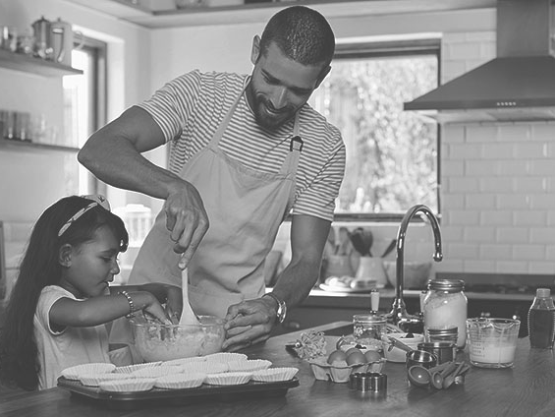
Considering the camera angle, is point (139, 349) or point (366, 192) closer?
point (139, 349)

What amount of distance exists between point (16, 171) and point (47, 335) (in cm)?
258

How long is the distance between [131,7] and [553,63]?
92.8 inches

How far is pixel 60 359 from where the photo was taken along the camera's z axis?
2.50 meters

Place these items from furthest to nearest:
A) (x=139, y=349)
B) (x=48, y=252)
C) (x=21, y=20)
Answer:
1. (x=21, y=20)
2. (x=48, y=252)
3. (x=139, y=349)

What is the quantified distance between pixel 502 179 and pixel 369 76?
1065 mm

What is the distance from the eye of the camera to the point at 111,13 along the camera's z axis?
5818 mm

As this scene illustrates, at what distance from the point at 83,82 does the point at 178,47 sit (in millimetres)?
685

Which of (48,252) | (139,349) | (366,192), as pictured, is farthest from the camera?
(366,192)

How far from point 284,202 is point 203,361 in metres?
1.07

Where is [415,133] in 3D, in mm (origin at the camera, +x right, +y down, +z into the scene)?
(832, -455, 6032)

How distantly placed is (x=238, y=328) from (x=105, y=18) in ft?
12.4

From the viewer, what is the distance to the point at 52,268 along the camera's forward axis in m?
2.64

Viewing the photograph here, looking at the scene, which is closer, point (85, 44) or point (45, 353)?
point (45, 353)

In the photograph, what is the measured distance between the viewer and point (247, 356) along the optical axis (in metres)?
2.31

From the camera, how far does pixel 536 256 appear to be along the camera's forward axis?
220 inches

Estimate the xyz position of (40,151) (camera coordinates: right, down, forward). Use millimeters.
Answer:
(-1213, -290, 5089)

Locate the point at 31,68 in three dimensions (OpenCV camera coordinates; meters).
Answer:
(-1.21, -0.69, 4.89)

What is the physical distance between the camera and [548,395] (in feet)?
6.70

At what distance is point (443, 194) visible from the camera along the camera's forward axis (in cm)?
571

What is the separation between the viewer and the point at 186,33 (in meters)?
6.24

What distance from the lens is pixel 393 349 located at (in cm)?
245

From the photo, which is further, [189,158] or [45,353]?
[189,158]
